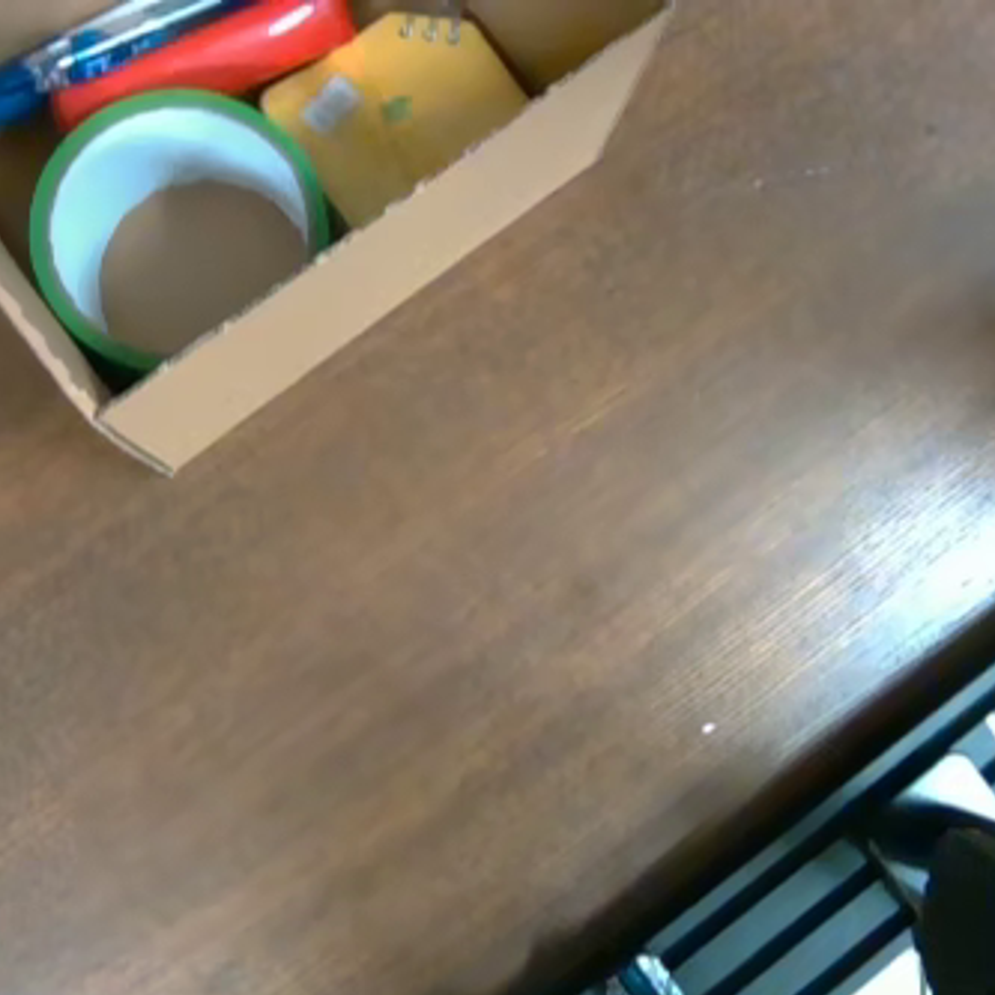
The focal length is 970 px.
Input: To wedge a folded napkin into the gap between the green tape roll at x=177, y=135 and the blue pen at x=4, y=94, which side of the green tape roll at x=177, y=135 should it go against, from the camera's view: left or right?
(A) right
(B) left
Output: (B) left
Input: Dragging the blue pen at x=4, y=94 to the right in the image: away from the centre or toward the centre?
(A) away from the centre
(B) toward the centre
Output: (B) toward the centre
